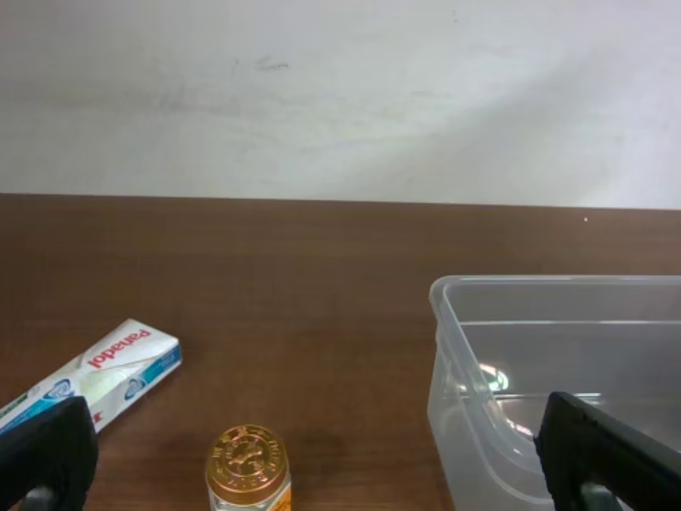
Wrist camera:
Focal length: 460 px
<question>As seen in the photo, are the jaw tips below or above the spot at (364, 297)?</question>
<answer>below</answer>
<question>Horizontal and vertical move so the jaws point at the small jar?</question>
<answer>3.3 centimeters left; 11.8 centimeters down</answer>
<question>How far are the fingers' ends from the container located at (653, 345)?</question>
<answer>31.7 centimeters</answer>
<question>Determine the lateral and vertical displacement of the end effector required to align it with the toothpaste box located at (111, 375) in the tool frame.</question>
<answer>13.8 centimeters left; 12.9 centimeters down</answer>
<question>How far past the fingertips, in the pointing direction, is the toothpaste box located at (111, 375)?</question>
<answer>16.3 centimeters</answer>
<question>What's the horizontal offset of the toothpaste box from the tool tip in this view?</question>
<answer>13.8 centimeters left</answer>
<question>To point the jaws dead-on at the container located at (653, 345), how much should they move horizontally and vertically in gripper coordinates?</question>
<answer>22.7 centimeters right; 12.1 centimeters down</answer>
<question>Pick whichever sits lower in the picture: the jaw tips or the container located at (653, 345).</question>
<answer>the jaw tips</answer>
